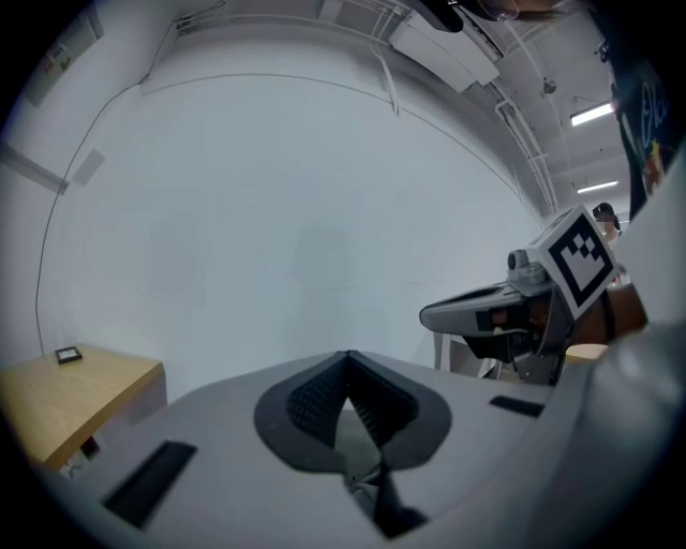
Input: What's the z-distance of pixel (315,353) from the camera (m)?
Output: approximately 0.578 metres
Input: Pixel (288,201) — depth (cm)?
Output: approximately 55.3 centimetres
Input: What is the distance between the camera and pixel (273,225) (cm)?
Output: approximately 53.7 centimetres
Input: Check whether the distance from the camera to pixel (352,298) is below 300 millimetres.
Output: no
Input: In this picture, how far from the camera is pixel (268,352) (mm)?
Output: approximately 522 millimetres
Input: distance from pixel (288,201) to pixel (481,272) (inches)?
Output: approximately 54.0 inches
